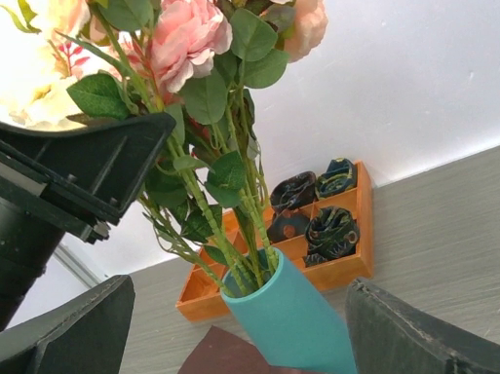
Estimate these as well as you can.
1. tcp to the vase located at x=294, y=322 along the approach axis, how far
0.102 meters ahead.
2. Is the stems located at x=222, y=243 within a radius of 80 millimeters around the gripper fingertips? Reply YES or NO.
NO.
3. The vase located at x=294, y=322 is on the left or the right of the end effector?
Right, no doubt.
